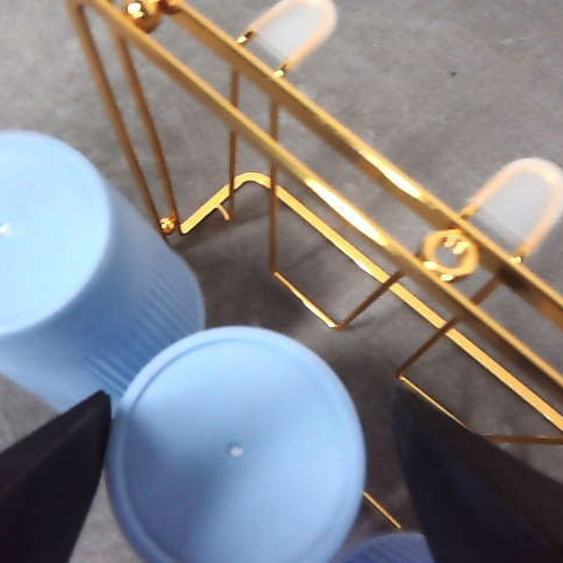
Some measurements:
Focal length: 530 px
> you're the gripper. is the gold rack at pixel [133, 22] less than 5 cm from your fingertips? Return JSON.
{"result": false}
